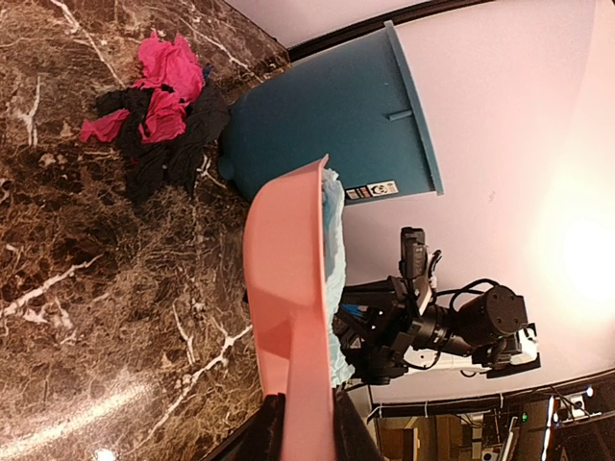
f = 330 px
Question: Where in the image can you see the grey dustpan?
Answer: This photo doesn't show any grey dustpan.

